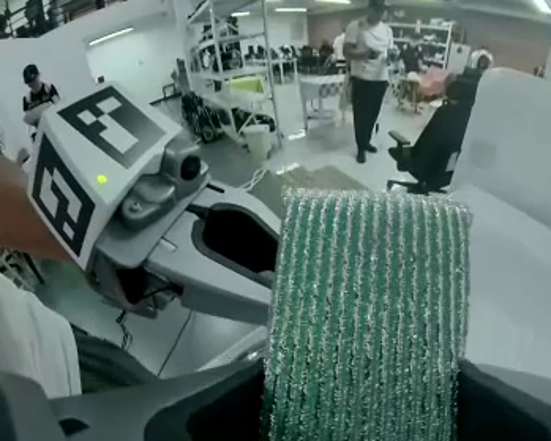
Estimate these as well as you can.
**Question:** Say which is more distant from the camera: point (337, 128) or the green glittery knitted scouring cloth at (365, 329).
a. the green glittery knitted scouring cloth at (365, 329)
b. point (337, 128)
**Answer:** b

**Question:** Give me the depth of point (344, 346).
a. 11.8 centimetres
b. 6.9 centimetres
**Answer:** b

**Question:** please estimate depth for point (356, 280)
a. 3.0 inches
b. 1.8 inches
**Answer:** a

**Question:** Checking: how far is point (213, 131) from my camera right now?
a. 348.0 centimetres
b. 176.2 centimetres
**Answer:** a

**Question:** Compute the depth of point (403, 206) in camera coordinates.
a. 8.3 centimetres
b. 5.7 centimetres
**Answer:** a

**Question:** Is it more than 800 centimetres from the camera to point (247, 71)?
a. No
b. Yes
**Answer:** a

